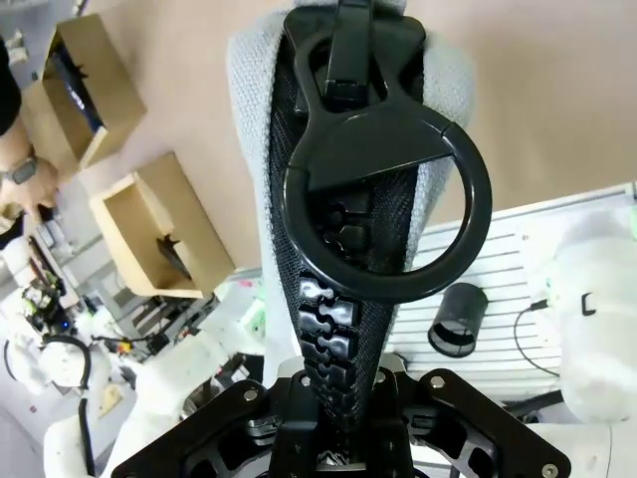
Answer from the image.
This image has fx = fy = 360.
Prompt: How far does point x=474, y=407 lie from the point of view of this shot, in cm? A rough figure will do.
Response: 9 cm

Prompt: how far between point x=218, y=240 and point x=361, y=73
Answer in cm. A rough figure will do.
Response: 58 cm

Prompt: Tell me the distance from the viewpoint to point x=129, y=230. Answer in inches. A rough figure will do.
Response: 26 in

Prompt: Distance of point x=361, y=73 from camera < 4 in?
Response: yes

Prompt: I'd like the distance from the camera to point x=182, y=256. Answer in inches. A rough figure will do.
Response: 22 in

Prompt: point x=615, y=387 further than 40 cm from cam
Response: no

